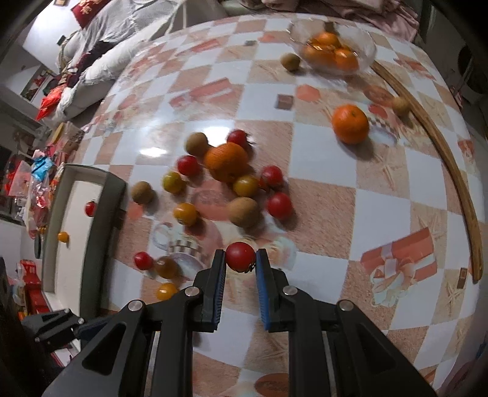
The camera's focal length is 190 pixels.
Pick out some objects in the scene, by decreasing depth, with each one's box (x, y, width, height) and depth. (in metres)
- yellow cherry tomato: [162, 171, 23, 23]; 0.176 m
- yellow cherry tomato: [173, 202, 25, 25]; 0.163 m
- yellow cherry tomato: [233, 175, 26, 22]; 0.153 m
- yellow cherry tomato: [156, 282, 22, 19]; 0.153 m

